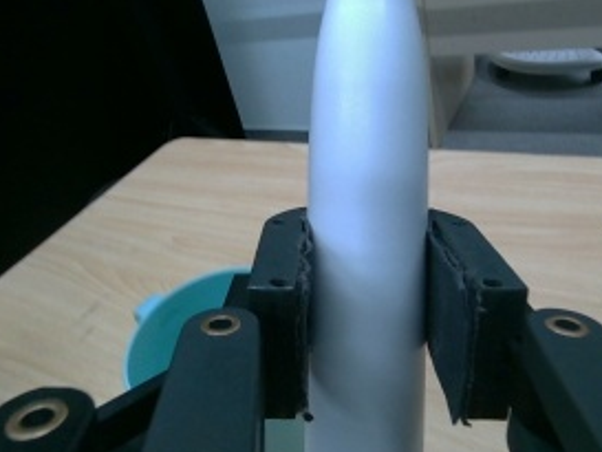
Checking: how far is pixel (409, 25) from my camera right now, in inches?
Its depth is about 4 in.

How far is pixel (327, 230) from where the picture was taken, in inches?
About 4 in from the camera.

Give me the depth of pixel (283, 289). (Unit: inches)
It's 3 in away.

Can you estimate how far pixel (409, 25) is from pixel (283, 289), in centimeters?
6 cm or so.

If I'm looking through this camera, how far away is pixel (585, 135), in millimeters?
Roughly 1400 mm.

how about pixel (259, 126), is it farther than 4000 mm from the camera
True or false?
false

